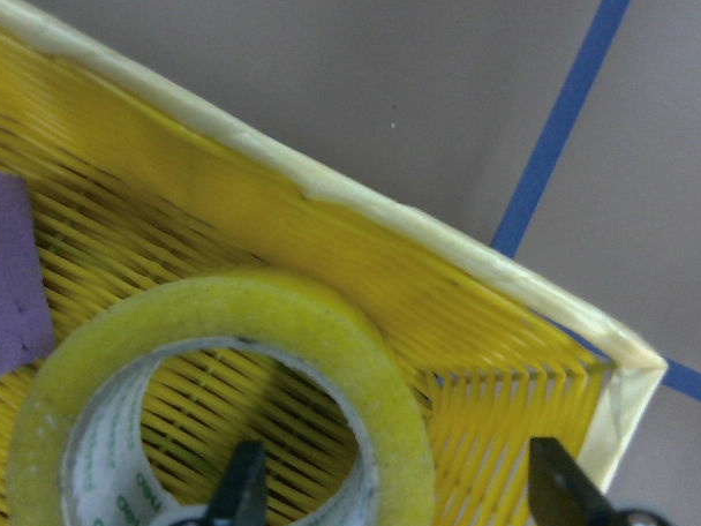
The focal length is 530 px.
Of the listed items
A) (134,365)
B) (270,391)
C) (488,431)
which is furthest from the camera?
(270,391)

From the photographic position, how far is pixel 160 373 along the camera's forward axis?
182mm

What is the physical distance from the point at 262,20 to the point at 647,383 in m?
0.17

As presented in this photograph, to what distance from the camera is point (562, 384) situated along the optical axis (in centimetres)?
14.8

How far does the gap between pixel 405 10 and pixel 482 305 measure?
4.62 inches

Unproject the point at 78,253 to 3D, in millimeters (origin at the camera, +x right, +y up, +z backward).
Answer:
(-92, 3, -182)

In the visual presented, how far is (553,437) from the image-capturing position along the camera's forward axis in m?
0.15

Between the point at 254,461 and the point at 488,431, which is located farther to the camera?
the point at 488,431

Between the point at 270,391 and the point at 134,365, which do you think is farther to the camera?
the point at 270,391

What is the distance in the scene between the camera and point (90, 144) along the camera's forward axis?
0.559 ft

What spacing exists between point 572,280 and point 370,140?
9.2 cm

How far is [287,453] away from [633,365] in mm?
113

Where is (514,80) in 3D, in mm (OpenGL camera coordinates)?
(61, 67, -195)

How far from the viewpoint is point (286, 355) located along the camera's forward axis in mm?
130

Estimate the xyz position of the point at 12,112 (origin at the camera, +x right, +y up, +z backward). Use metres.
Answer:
(-0.111, 0.049, -0.175)

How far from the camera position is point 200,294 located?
0.424ft

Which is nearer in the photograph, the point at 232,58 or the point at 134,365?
the point at 134,365

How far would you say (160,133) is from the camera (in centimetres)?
14.1

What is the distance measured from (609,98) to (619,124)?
10mm

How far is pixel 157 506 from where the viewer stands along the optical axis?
0.561 feet

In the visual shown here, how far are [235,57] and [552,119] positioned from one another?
118 mm

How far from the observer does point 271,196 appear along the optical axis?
14.3 centimetres

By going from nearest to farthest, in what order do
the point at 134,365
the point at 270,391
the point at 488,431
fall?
the point at 134,365 < the point at 488,431 < the point at 270,391
